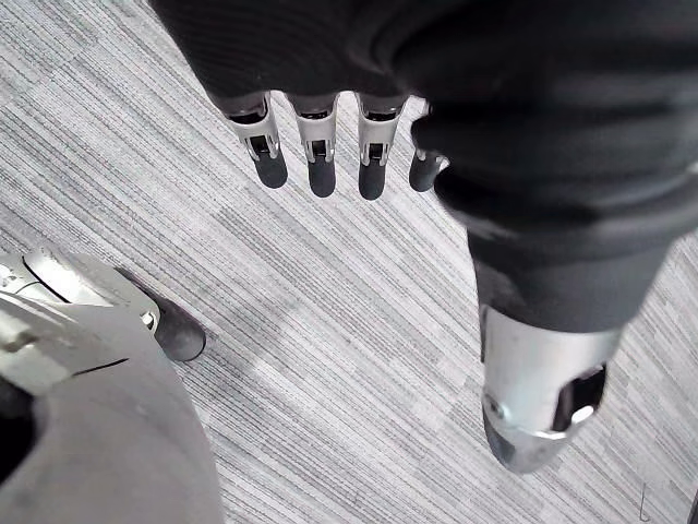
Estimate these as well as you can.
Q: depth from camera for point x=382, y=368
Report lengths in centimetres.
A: 62.0 centimetres.
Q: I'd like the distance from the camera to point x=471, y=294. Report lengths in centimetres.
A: 71.8 centimetres.
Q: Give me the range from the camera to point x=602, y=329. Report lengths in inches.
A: 2.8 inches.
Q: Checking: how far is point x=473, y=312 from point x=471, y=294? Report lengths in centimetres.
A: 4.0 centimetres.
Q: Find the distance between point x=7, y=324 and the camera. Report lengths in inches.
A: 5.7 inches.
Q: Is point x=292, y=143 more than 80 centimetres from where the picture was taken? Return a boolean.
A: False
